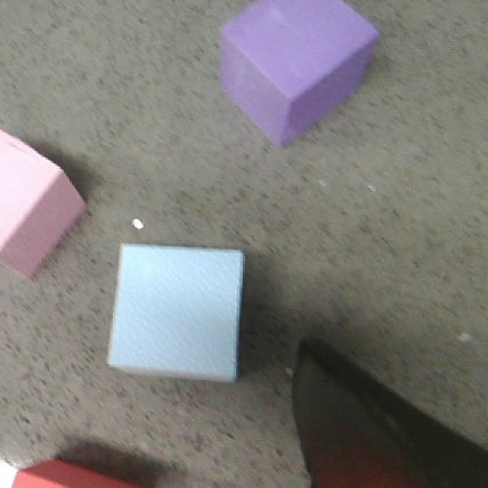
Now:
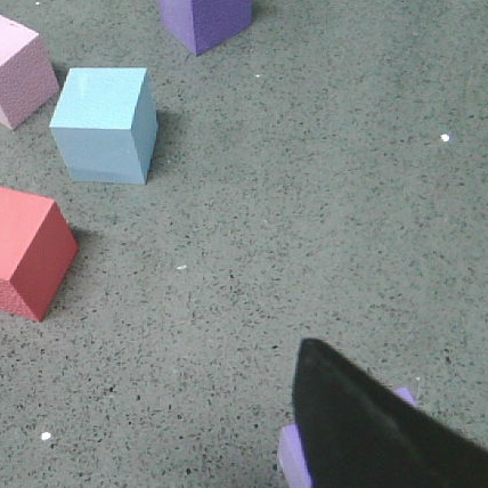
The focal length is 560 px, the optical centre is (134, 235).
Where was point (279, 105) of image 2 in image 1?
[411, 244]
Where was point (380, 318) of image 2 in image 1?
out of view
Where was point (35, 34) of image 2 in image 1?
[56, 169]
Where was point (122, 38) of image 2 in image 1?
[164, 109]
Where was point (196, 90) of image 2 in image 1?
[286, 212]
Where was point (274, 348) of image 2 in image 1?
out of view
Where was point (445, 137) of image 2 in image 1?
out of view
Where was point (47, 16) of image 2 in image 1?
[45, 61]
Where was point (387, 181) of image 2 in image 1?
out of view
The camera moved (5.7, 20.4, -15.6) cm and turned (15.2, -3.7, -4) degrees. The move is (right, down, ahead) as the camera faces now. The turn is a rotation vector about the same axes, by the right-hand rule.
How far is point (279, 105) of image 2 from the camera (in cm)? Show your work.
In image 1: (411, 244)
Lens distortion: small
Corrected for the turn = (411, 244) rotated by (-15.2, 3.7, 4) degrees = (465, 423)
Shift in y = 423 - 105 = 318 px
Pixels from centre = 423 - 235 = 188 px
Depth = (focal length * move down - pixels from centre * move ahead) / shift = (560 * 20.4 - 188 * (-15.6)) / 318 = (11424 - (-2932.8)) / 318 = 14356.8 / 318 = 45.1 cm
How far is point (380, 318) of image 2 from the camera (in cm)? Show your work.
In image 1: out of view, so can't triangulate
Estimated depth ~ 34.3 cm
